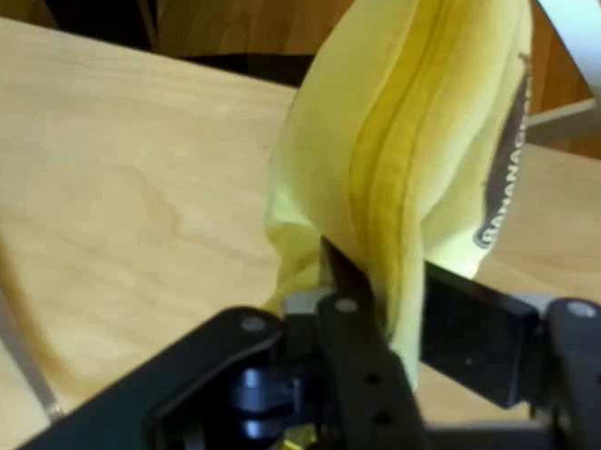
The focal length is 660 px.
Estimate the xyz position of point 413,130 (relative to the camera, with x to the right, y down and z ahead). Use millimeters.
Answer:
(23, -19, 135)

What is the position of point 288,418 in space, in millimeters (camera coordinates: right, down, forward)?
(-2, 36, 126)

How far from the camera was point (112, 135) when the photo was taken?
0.32m

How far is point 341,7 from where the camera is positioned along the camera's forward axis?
3.692ft

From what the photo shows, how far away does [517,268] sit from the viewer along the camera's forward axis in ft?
1.07

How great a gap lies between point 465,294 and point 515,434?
4.0 centimetres

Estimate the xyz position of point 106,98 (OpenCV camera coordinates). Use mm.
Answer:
(-97, -64, 324)

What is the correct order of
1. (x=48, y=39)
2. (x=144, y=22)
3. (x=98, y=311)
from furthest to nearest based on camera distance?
(x=144, y=22) > (x=48, y=39) > (x=98, y=311)

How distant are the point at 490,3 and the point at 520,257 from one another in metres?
0.21

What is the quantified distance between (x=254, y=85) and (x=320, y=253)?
18.6cm

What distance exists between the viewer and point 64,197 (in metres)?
0.31

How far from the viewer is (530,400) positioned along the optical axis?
0.313 ft

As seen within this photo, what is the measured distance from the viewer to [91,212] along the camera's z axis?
1.025 ft

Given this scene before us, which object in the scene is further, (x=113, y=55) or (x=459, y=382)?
(x=113, y=55)

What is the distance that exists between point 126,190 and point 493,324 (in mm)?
229

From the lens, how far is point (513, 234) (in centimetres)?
32.8

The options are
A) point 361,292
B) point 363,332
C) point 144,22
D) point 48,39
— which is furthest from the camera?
point 144,22

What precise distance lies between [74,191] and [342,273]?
20.8 cm

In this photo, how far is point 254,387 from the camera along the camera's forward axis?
4.63 inches

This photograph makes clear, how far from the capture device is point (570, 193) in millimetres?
335

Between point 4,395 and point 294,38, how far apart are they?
0.91m

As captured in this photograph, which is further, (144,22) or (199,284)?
(144,22)

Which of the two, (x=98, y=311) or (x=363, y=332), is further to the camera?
(x=98, y=311)
